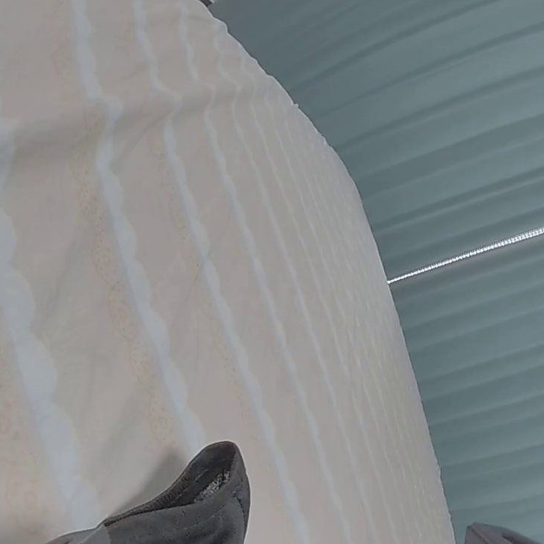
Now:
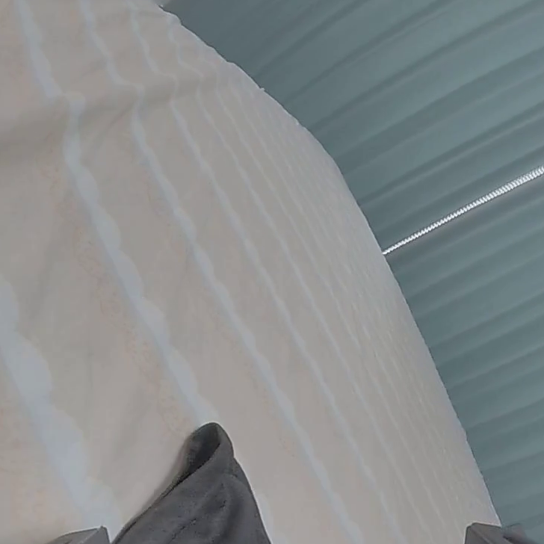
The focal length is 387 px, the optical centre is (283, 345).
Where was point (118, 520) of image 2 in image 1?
[97, 516]
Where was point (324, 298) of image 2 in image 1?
[322, 324]
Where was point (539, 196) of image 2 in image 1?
out of view
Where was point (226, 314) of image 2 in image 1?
[225, 332]
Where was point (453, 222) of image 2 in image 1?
[461, 263]
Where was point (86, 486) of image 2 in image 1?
[74, 481]
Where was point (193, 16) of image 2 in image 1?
[241, 20]
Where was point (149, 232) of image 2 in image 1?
[165, 244]
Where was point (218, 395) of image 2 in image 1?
[205, 410]
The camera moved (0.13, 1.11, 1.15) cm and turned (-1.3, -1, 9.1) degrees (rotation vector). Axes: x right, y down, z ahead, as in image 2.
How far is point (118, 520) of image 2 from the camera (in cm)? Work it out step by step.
In image 1: (97, 516)
Lens distortion: too large to triangulate
Estimated depth ≈ 12.8 cm
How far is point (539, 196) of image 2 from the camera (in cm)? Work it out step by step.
In image 1: out of view, so can't triangulate
Estimated depth ≈ 116.5 cm
